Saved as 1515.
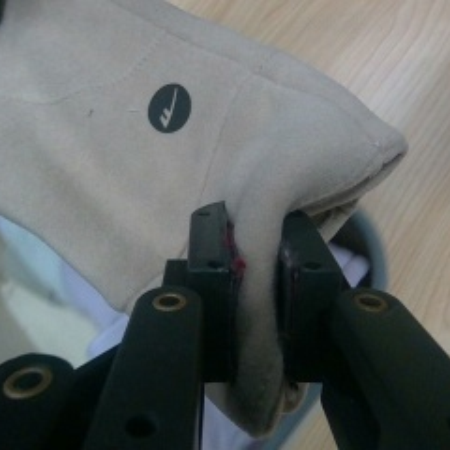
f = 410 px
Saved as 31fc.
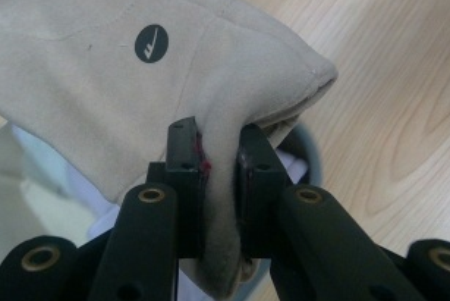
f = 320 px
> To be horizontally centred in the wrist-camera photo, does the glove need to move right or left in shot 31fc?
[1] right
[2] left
1
